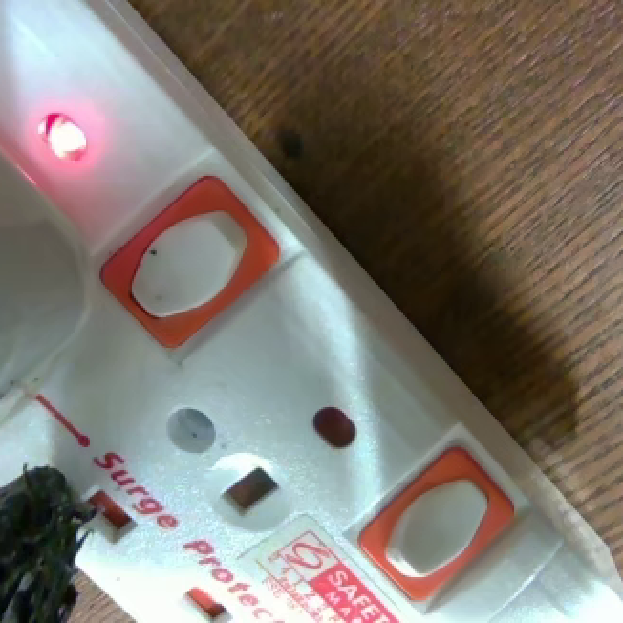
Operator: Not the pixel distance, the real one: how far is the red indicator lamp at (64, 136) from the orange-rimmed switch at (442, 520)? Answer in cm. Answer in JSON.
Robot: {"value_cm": 7.7}
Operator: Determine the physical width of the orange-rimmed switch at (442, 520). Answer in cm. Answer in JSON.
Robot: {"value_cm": 2.1}
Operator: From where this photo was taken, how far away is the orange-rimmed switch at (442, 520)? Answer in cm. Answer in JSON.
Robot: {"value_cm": 9.4}
